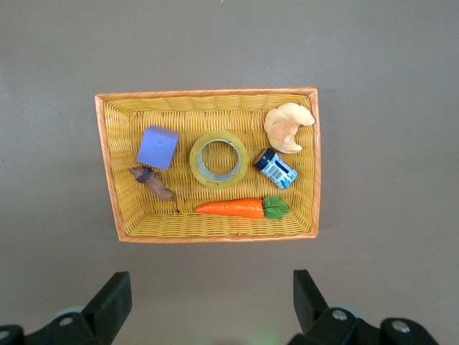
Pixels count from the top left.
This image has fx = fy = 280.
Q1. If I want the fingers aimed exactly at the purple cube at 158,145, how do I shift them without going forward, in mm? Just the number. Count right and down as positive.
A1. -117, -71

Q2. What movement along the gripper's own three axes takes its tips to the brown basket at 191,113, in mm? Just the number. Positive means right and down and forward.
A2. -63, -133, +401

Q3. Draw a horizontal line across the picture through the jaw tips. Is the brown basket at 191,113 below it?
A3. no

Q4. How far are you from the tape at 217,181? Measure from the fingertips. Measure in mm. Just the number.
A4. 372

